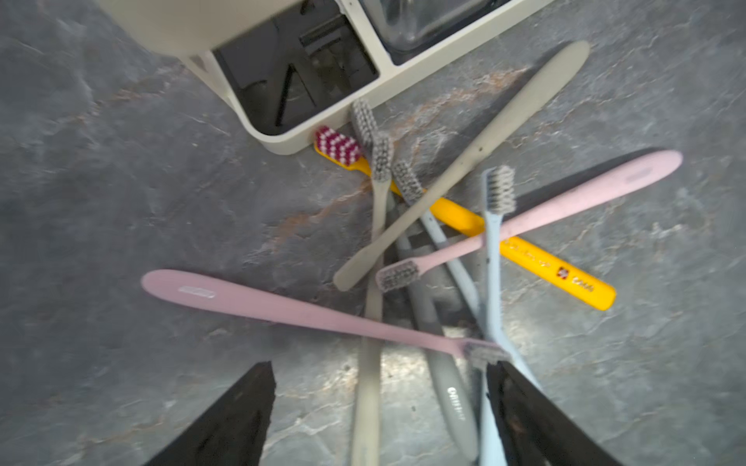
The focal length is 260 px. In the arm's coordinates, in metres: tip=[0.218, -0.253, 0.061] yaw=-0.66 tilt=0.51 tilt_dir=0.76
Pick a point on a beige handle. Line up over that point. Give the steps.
Beige handle: pixel (366, 404)
Spot straight below the gripper: (369, 335)
Offset right in the picture ≈ -0.002 m
Offset up in the picture ≈ -0.035 m
Picture right, in the arm's axes = (cos(yaw), sin(yaw)) = (cos(-0.66), sin(-0.66)) = (0.790, -0.613)
Picture up, in the arm's axes = (-sin(yaw), cos(yaw)) = (0.613, 0.790)
Move = offset right × picture right + offset up × picture up = -0.002 × (0.790, -0.613) + (-0.035) × (0.613, 0.790) = (-0.023, -0.026) m
New position = tip + move = (0.218, -0.253) + (-0.023, -0.026) = (0.195, -0.279) m
Distance to move = √((-0.023)² + (-0.026)²) = 0.035 m
Lined up already (within 0.02 m)? 0.035 ≥ 0.02, so no
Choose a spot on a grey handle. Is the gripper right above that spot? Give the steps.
Grey handle: pixel (452, 396)
Spot straight below the gripper: (369, 335)
Offset right in the picture ≈ 0.044 m
Offset up in the picture ≈ -0.033 m
Picture right, in the arm's axes = (cos(yaw), sin(yaw)) = (cos(-0.66), sin(-0.66)) = (0.790, -0.613)
Picture up, in the arm's axes = (-sin(yaw), cos(yaw)) = (0.613, 0.790)
Move = offset right × picture right + offset up × picture up = 0.044 × (0.790, -0.613) + (-0.033) × (0.613, 0.790) = (0.015, -0.053) m
New position = tip + move = (0.218, -0.253) + (0.015, -0.053) = (0.233, -0.306) m
Distance to move = √(0.015² + (-0.053)²) = 0.055 m
Lined up (within 0.02 m)? 0.055 ≥ 0.02, so no
